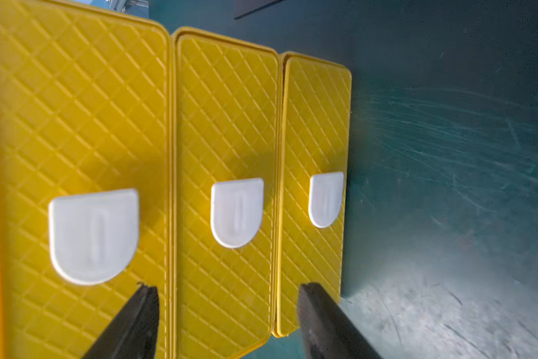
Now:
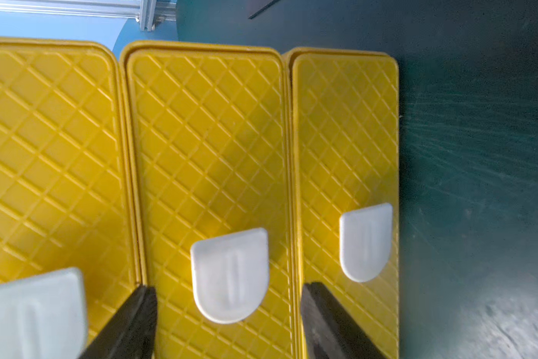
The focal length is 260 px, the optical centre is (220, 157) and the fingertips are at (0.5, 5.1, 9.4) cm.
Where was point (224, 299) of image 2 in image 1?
[231, 228]
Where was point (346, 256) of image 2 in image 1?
[312, 207]
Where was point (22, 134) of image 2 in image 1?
[99, 83]
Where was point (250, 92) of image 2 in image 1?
[257, 78]
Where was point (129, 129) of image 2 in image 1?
[174, 92]
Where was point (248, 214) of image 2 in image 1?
[248, 169]
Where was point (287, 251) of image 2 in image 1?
[272, 201]
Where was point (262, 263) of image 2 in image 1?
[258, 205]
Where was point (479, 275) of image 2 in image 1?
[403, 225]
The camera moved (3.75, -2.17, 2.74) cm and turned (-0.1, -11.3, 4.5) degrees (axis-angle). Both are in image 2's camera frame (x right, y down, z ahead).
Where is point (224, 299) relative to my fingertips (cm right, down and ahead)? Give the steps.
Same point in image 1: (231, 228)
Lens distortion: small
Corrected for the turn = (231, 228) rotated by (0.1, 11.3, -4.5) degrees = (289, 227)
Disparity in y = 227 - 299 = -72 px
Pixels from centre = 227 - 157 = 70 px
Depth = (focal length * move down - pixels from centre * move ahead) / disparity = (260 * (-2.17) - 70 * 2.74) / (-72) = (-564.2 - 191.8) / (-72) = -756 / (-72) = 10.5 cm
Right of the camera ≈ 0.1 cm
Down from the camera ≈ 5.3 cm
Offset = (right, down, depth) - fingertips = (0.1, 5.3, 10.5) - (0.5, 5.1, 9.4) = (-0.4, 0.2, 1.1) cm
Is that point where the fingertips would close? maybe
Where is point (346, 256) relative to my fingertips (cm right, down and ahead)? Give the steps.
Same point in image 1: (312, 207)
Lens distortion: small
Corrected for the turn = (312, 207) rotated by (0.1, 11.3, -4.5) degrees = (379, 201)
Disparity in y = 201 - 256 = -55 px
Pixels from centre = 201 - 157 = 44 px
Depth = (focal length * move down - pixels from centre * move ahead) / disparity = (260 * (-2.17) - 44 * 2.74) / (-55) = (-564.2 - 120.56) / (-55) = -684.76 / (-55) = 12.5 cm
Right of the camera ≈ 6.0 cm
Down from the camera ≈ 4.4 cm
Offset = (right, down, depth) - fingertips = (6.0, 4.4, 12.5) - (0.5, 5.1, 9.4) = (5.5, -0.7, 3.1) cm
Is that point where the fingertips would close? no
